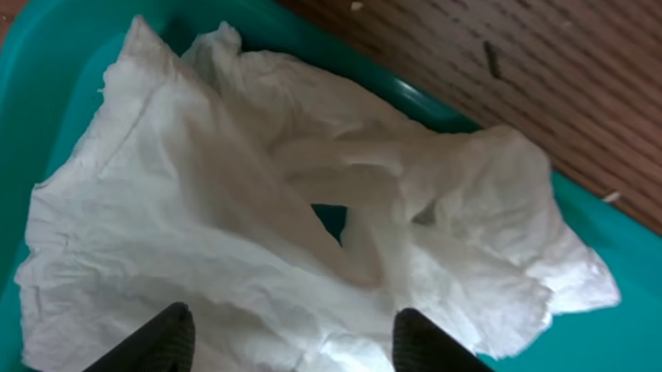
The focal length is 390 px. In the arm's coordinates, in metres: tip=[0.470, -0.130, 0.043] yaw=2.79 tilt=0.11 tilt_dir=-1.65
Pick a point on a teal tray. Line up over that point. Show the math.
Teal tray: pixel (604, 358)
Going straight down, the gripper lands at: (294, 280)
Error right in the image: about 0.116 m
Error up in the image: about -0.047 m
Image right, in the arm's axes = (cos(yaw), sin(yaw)) = (cos(2.79), sin(2.79)) = (-0.939, 0.344)
Image up, in the arm's axes = (-sin(yaw), cos(yaw)) = (-0.344, -0.939)
Move = error right * image right + error up * image up = 0.116 * (-0.939, 0.344) + (-0.047) * (-0.344, -0.939) = (-0.093, 0.084) m
Goal = tip + move = (0.470, -0.130) + (-0.093, 0.084) = (0.377, -0.046) m
Distance to move = sqrt((-0.093)^2 + 0.084^2) = 0.125 m
Lined up before the move (within 0.02 m)? 0.125 >= 0.02, so no
